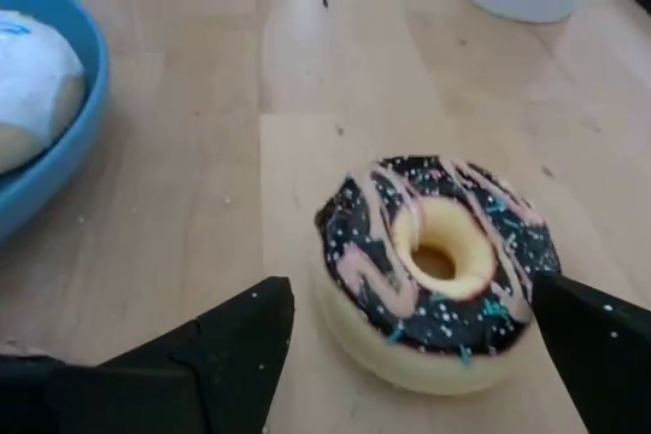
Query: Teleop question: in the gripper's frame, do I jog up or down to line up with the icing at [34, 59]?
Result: up
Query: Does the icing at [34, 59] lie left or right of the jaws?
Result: left
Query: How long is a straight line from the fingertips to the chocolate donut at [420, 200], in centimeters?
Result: about 2.4 centimeters
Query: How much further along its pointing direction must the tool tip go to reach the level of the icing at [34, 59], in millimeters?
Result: about 37 millimeters
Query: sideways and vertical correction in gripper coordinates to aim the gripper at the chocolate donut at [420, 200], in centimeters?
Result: right by 0.1 centimeters and up by 2.1 centimeters
